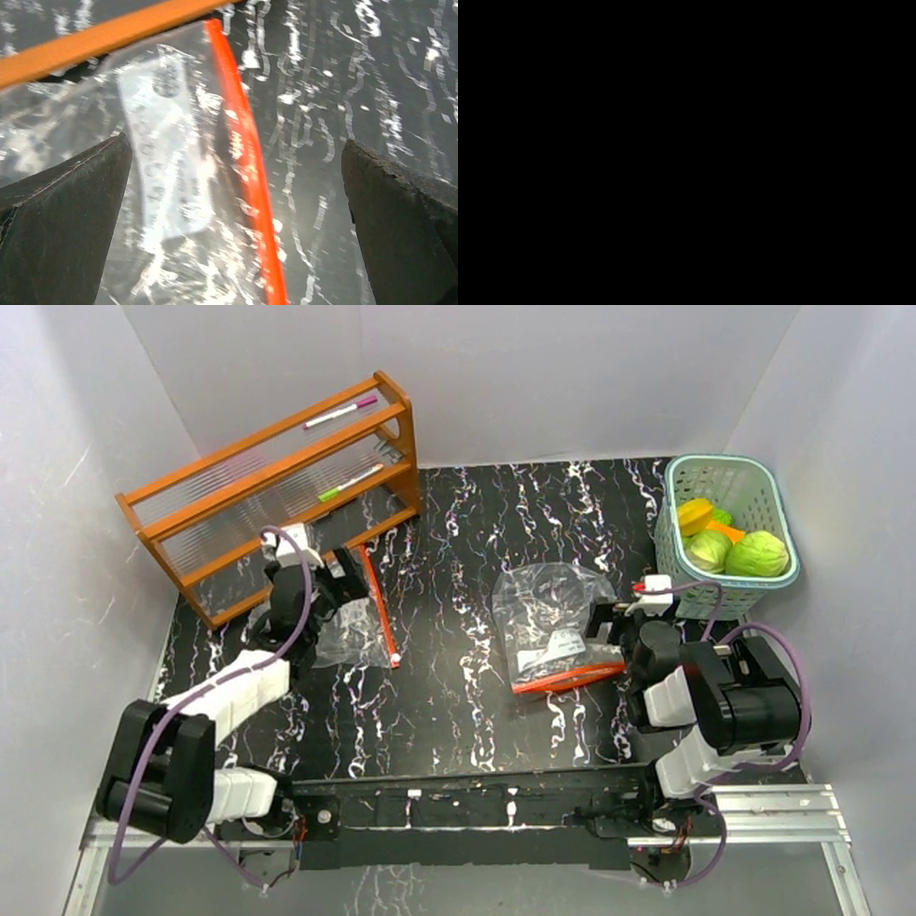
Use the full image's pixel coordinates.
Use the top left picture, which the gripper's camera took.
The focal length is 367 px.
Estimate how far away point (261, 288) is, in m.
0.261
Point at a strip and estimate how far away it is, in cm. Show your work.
Position in the image: (249, 175)
Endpoints: (240, 173), (264, 168)
Span in the image = √((264 - 240)² + (173 - 168)²) = 25 px
Physical span ≈ 1.8 cm
Distance from the camera = focal length · physical span / span in the image = 367 · 1.8 / 25 = 26.4 cm
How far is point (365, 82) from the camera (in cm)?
36.5
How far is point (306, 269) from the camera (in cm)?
27.6
